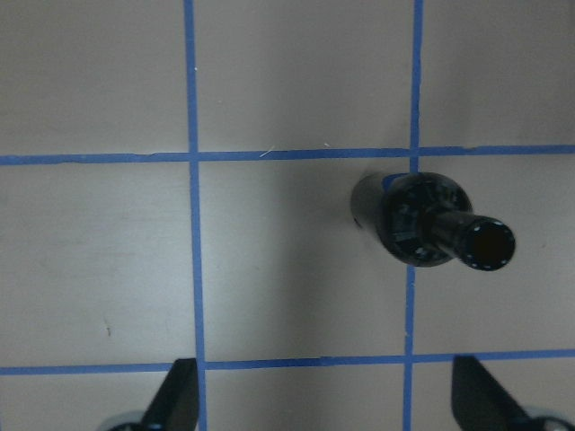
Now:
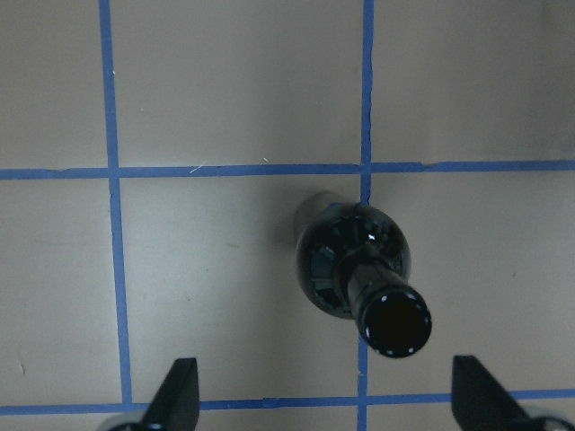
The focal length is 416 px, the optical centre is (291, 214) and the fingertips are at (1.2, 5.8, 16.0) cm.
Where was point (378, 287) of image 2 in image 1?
[471, 222]
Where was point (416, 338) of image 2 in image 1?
[507, 256]
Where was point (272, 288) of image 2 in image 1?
[330, 258]
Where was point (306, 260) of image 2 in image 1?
[388, 220]
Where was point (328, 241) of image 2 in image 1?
[407, 203]
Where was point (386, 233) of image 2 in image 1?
[455, 194]
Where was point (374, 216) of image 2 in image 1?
[442, 181]
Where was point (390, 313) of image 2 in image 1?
[485, 239]
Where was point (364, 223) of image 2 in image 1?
[435, 185]
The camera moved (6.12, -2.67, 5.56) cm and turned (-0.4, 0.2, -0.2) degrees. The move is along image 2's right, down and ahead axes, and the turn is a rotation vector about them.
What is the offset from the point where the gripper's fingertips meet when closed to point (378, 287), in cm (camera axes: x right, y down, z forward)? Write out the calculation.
Same point in image 1: (471, 222)
Lens distortion: small
With the camera's turn undone = (471, 222) rotated by (0.4, -0.2, 0.2) degrees = (469, 220)
Parallax in x = 469 - 378 = 91 px
Pixels from centre = 469 - 291 = 178 px
Depth = (focal length × move right - pixels from centre × move ahead) / parallax = (416 × 6.12 - 178 × 5.56) / 91 = (2545.92 - 989.68) / 91 = 1556.24 / 91 = 17.1 cm
Right of the camera = (x - centre x) × depth / focal length = (378 - 291) × 17.1 / 416 = 3.6 cm
Down from the camera = (y - centre y) × depth / focal length = (287 - 214) × 17.1 / 416 = 3.0 cm
From the fingertips = (right, down, depth) - fingertips = (3.6, 3.0, 17.1) - (1.2, 5.8, 16.0) = (2.4, -2.8, 1.1) cm
If I closed now, would that point be between the fingertips? no
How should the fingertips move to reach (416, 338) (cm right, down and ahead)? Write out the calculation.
Same point in image 1: (507, 256)
Lens distortion: small
With the camera's turn undone = (507, 256) rotated by (0.4, -0.2, 0.2) degrees = (505, 254)
Parallax in x = 505 - 416 = 89 px
Pixels from centre = 505 - 291 = 214 px
Depth = (focal length × move right - pixels from centre × move ahead) / parallax = (416 × 6.12 - 214 × 5.56) / 89 = (2545.92 - 1189.84) / 89 = 1356.08 / 89 = 15.2 cm
Right of the camera = (x - centre x) × depth / focal length = (416 - 291) × 15.2 / 416 = 4.6 cm
Down from the camera = (y - centre y) × depth / focal length = (338 - 214) × 15.2 / 416 = 4.5 cm
From the fingertips = (right, down, depth) - fingertips = (4.6, 4.5, 15.2) - (1.2, 5.8, 16.0) = (3.4, -1.3, -0.8) cm
If I closed now, would that point be between the fingertips? maybe
